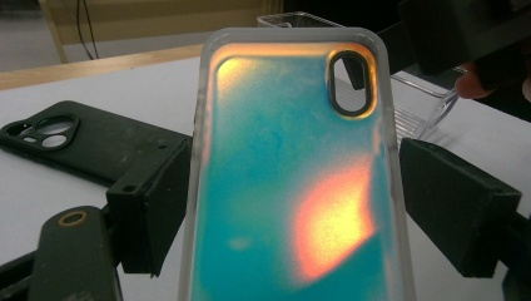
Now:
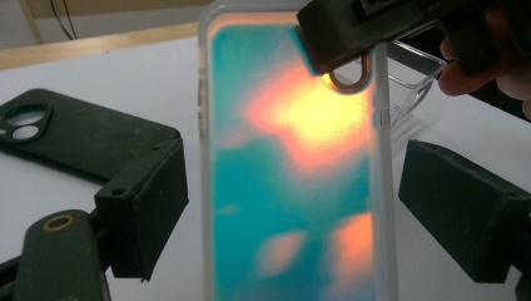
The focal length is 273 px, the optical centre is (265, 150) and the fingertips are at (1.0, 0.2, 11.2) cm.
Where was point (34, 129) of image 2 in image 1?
[62, 138]
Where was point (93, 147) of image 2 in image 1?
[118, 155]
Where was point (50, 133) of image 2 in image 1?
[77, 142]
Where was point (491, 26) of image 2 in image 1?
out of view
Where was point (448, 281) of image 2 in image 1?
out of view
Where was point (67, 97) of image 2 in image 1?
[94, 108]
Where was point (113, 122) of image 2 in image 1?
[137, 132]
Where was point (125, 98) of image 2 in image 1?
[149, 110]
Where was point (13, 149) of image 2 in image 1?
[40, 157]
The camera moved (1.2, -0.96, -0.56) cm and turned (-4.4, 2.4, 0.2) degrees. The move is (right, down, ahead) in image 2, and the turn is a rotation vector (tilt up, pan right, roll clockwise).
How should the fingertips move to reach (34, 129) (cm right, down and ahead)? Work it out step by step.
Match in image 1: (62, 138)
Lens distortion: small
Corrected for the turn = (62, 138) rotated by (4.4, -2.4, -0.2) degrees = (42, 117)
Disparity in y = 117 - 129 = -12 px
Pixels from centre = 117 - 150 = -33 px
Depth = (focal length · move down - pixels from centre · move ahead) / disparity = (273 · (-0.96) - (-33) · (-0.56)) / (-12) = (-262.08 - 18.48) / (-12) = -280.56 / (-12) = 23.4 cm
Right of the camera ≈ -20.1 cm
Down from the camera ≈ -1.8 cm
From the fingertips = (right, down, depth) - fingertips = (-20.1, -1.8, 23.4) - (1.0, 0.2, 11.2) = (-21.1, -2.0, 12.2) cm
Would the fingertips close on that exact spot? no
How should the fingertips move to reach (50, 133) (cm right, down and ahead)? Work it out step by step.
Match in image 1: (77, 142)
Lens distortion: small
Corrected for the turn = (77, 142) rotated by (4.4, -2.4, -0.2) degrees = (59, 121)
Disparity in y = 121 - 133 = -12 px
Pixels from centre = 121 - 150 = -29 px
Depth = (focal length · move down - pixels from centre · move ahead) / disparity = (273 · (-0.96) - (-29) · (-0.56)) / (-12) = (-262.08 - 16.24) / (-12) = -278.32 / (-12) = 23.2 cm
Right of the camera ≈ -18.5 cm
Down from the camera ≈ -1.5 cm
From the fingertips = (right, down, depth) - fingertips = (-18.5, -1.5, 23.2) - (1.0, 0.2, 11.2) = (-19.5, -1.7, 12.0) cm
Would the fingertips close on that exact spot? no
